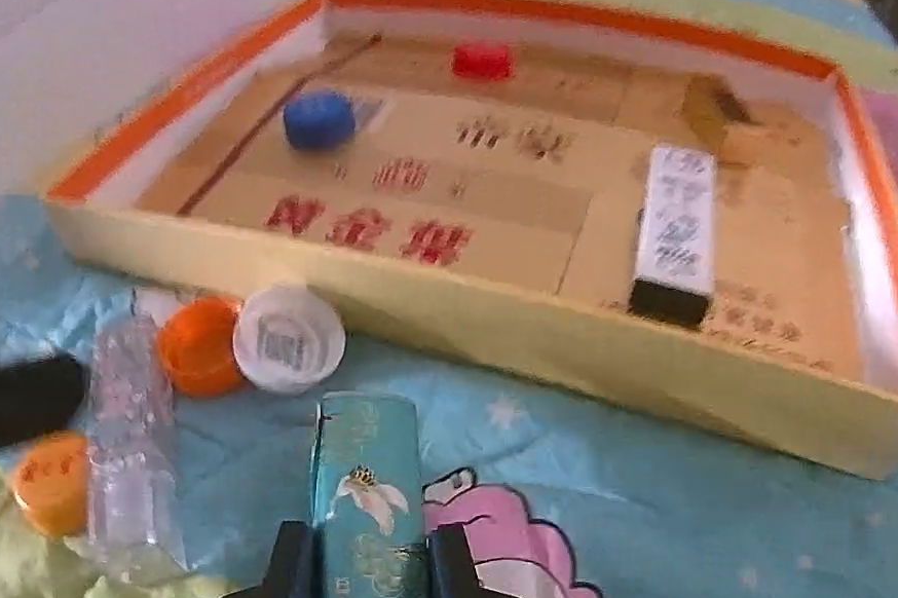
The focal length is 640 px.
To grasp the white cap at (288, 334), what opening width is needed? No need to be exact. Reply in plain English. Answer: 3 centimeters
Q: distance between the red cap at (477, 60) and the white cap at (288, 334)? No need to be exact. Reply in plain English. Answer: Approximately 20 centimeters.
